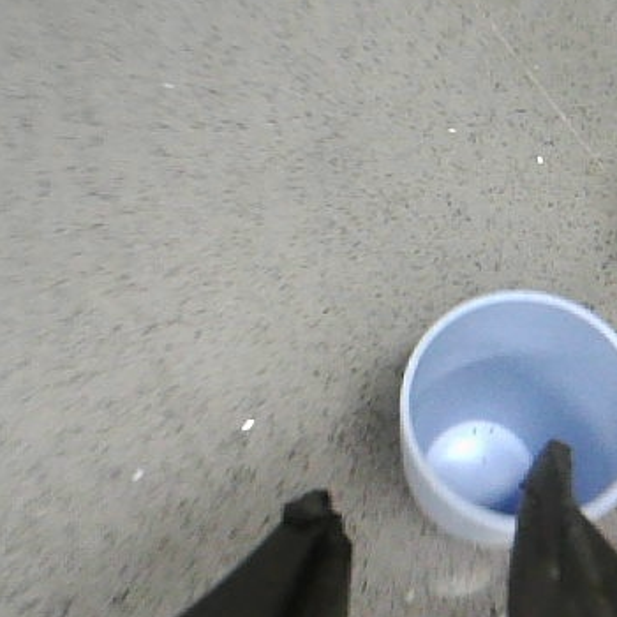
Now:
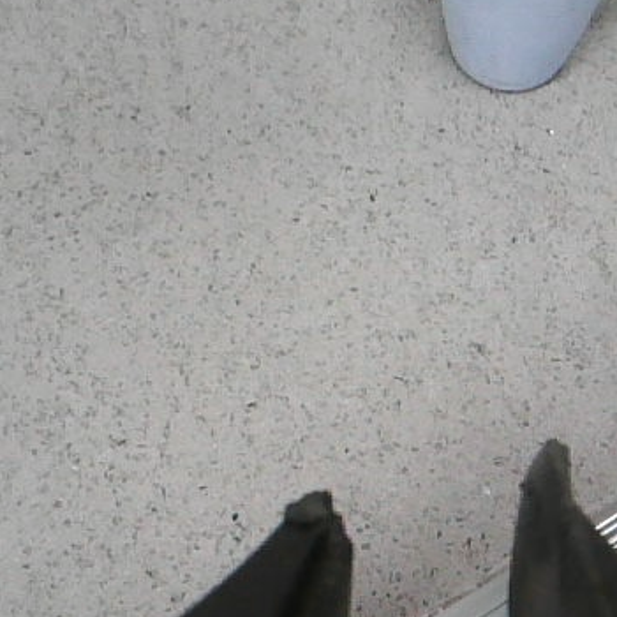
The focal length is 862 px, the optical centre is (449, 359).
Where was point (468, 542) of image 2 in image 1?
out of view
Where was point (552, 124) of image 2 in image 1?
hidden
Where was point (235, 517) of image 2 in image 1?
out of view
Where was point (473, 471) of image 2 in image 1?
out of view
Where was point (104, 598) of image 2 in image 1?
out of view
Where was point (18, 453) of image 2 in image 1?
out of view
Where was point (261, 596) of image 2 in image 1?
on the gripper
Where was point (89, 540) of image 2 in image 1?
out of view
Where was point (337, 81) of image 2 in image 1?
hidden
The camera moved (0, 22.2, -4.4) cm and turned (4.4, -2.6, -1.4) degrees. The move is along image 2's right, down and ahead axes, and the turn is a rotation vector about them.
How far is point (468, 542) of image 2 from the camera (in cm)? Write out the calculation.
Same point in image 1: out of view, so can't triangulate
Estimated depth ~ 30.6 cm
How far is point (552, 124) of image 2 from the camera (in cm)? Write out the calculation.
Same point in image 1: hidden, so can't triangulate
Estimated depth ~ 38.7 cm
